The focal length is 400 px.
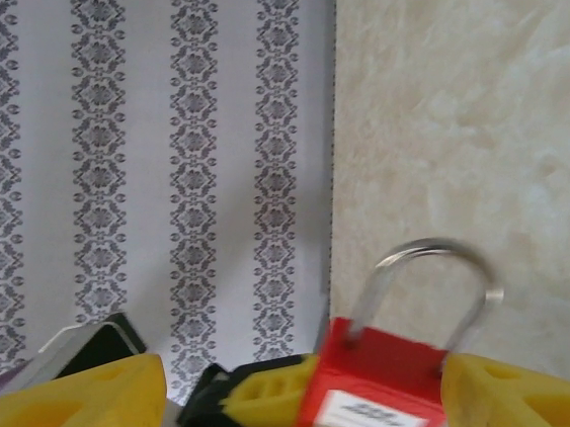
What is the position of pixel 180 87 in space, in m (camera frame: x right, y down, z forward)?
(-0.160, -0.194, 0.623)

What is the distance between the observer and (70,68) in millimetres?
580

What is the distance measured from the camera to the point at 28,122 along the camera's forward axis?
568 millimetres

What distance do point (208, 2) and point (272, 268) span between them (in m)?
0.436

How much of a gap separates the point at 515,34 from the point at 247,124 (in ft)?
1.434

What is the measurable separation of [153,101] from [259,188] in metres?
0.209

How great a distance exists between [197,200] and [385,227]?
0.312 m

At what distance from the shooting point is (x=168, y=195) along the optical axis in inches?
24.56

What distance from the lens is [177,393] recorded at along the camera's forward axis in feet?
2.093

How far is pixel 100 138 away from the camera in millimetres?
594

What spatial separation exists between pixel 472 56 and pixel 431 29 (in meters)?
0.071

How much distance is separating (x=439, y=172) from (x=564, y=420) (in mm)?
316

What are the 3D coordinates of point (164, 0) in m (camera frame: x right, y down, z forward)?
(-0.181, -0.321, 0.612)

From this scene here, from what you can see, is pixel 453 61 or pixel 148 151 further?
pixel 148 151

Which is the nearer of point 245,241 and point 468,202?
point 468,202

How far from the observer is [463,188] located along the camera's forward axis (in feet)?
1.086

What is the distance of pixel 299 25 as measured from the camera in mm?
670

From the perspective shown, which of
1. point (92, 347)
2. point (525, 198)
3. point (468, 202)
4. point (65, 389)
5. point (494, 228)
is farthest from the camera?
point (468, 202)

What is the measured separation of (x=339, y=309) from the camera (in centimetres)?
57.8

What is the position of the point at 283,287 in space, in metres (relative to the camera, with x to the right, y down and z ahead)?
(-0.001, 0.128, 0.681)

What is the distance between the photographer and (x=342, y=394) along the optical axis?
0.359ft

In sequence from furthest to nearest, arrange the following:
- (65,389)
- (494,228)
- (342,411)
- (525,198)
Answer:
(494,228) > (525,198) > (342,411) > (65,389)

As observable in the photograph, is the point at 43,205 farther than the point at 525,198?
Yes
